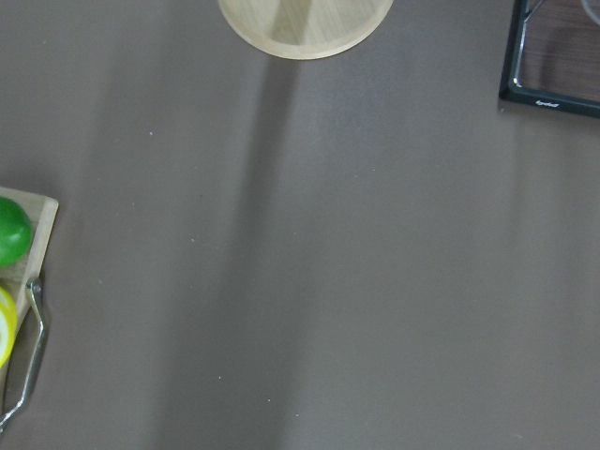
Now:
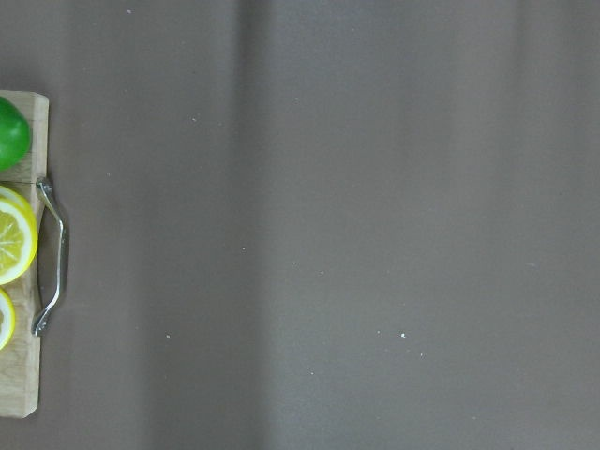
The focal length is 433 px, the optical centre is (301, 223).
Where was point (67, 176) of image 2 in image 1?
[59, 279]
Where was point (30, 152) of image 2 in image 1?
[28, 253]
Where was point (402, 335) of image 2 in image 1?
out of view
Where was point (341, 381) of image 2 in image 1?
out of view
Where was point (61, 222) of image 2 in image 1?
[42, 325]
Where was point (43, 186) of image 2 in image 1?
[33, 286]
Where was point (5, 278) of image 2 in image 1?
out of view
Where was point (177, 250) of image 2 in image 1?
[153, 370]
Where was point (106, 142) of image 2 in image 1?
[104, 251]
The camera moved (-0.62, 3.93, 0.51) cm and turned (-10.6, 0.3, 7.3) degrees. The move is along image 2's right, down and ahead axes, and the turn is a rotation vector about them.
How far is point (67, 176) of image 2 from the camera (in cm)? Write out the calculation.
In image 1: (59, 279)
Lens distortion: small
With the camera's turn undone = (59, 279) rotated by (10.6, -0.3, -7.3) degrees = (63, 229)
Shift in y = 229 − 176 = 53 px
Pixels from centre = 229 − 223 = 6 px
Depth = (focal length × move down − pixels from centre × move ahead) ÷ shift = (433 × 3.93 − 6 × 0.51) ÷ 53 = (1701.69 − 3.06) ÷ 53 = 1698.63 ÷ 53 = 32.0 cm
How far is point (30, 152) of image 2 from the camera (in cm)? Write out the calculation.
In image 1: (28, 253)
Lens distortion: small
With the camera's turn undone = (28, 253) rotated by (10.6, -0.3, -7.3) degrees = (27, 208)
Shift in y = 208 − 152 = 56 px
Pixels from centre = 208 − 223 = -15 px
Depth = (focal length × move down − pixels from centre × move ahead) ÷ shift = (433 × 3.93 − (-15) × 0.51) ÷ 56 = (1701.69 − (-7.65)) ÷ 56 = 1709.34 ÷ 56 = 30.5 cm
